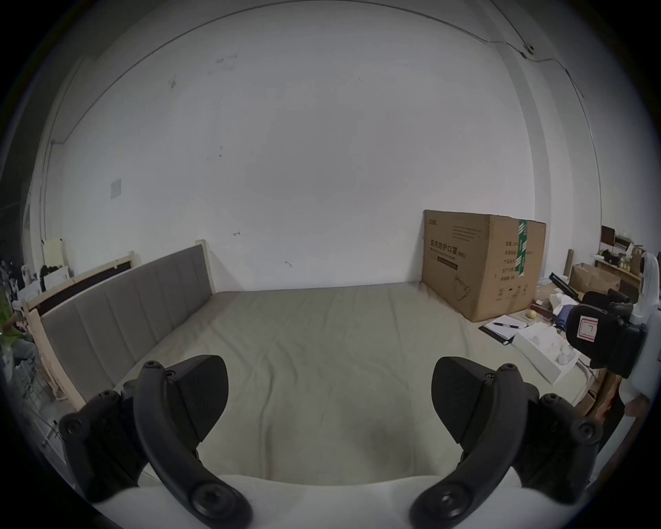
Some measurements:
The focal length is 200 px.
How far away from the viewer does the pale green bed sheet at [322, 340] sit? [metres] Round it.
Roughly 0.73 m
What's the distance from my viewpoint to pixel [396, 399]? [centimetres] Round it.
Roughly 44 cm
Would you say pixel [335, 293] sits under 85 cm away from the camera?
No
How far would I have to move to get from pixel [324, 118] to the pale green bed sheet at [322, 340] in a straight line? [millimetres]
Roughly 1255 mm
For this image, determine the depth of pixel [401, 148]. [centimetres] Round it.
Roughly 108 cm
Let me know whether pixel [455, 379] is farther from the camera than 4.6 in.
No
